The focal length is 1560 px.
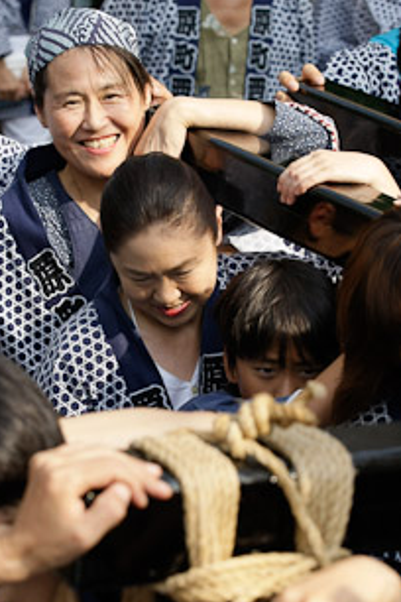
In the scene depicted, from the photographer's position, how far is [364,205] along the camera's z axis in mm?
2393

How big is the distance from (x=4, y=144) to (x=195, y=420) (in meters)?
2.08

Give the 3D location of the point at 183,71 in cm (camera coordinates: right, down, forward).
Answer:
(-5, -69, 468)

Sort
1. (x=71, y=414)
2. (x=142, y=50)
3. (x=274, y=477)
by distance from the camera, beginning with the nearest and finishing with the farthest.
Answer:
(x=274, y=477)
(x=71, y=414)
(x=142, y=50)

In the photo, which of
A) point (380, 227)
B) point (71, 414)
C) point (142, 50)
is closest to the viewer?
point (380, 227)

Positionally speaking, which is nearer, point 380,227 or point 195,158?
point 380,227

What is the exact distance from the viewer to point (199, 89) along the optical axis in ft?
15.4

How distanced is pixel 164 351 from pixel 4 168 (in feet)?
3.15

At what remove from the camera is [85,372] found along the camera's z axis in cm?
273

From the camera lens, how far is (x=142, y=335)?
279 centimetres

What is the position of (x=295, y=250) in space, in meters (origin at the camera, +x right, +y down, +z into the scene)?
(0.20, -0.11, 3.33)

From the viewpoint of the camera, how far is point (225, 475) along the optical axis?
4.51 ft

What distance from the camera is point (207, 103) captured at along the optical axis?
3135 millimetres

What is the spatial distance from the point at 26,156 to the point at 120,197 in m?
0.60

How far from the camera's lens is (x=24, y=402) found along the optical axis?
5.19 feet

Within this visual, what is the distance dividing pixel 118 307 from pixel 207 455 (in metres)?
1.40

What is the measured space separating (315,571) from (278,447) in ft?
0.40

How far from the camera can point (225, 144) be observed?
2889mm

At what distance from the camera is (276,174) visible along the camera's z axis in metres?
2.57

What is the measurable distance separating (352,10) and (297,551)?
13.1ft

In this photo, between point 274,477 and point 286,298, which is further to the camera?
point 286,298

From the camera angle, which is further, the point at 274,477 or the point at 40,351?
the point at 40,351

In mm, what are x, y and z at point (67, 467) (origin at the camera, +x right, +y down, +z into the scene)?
(-117, 147, 1387)
